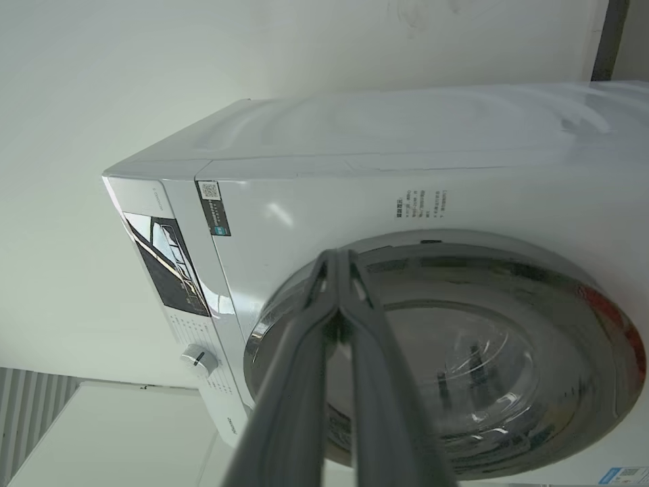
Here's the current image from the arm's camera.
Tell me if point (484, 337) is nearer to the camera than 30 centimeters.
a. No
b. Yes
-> a
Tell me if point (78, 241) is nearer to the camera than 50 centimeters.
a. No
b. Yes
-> a
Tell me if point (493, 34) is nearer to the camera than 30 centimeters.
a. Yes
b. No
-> b
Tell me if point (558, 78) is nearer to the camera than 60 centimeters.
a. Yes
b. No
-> b
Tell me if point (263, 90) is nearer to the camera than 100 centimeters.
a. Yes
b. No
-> a
